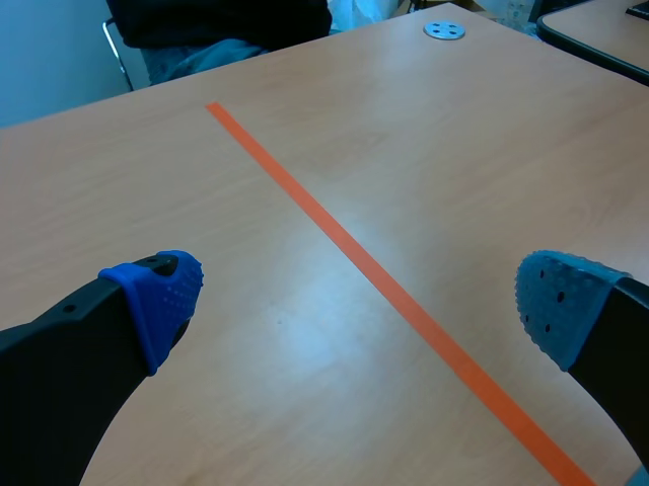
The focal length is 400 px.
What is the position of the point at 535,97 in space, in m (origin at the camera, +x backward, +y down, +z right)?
(-0.540, -0.210, 0.284)

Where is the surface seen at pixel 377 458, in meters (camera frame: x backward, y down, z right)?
(-0.272, 0.143, 0.034)

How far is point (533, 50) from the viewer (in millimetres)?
617

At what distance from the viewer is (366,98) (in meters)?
0.528

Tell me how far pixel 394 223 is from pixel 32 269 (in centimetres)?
34.0

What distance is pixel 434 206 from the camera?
41.4cm

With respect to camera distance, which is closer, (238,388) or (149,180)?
(238,388)

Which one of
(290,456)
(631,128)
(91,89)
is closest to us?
(290,456)

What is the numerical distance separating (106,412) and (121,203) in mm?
379

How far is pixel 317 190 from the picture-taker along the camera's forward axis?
42.5cm

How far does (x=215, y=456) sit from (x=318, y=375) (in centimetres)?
9.1

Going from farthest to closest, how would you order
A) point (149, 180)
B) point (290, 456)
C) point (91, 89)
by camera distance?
1. point (91, 89)
2. point (149, 180)
3. point (290, 456)

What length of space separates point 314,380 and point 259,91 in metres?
0.398

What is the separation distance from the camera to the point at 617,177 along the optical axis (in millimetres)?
449

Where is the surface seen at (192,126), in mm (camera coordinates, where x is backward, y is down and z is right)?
(-489, -154, -167)

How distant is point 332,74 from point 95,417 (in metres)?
0.563

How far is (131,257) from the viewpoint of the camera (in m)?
0.368

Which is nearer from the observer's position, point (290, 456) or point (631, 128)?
point (290, 456)

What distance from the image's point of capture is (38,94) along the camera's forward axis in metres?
0.829

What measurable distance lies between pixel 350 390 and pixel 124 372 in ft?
0.779

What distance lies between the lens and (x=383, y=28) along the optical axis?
650mm

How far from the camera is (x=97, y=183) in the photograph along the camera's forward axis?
42.6cm

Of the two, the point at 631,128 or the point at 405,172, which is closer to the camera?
the point at 405,172
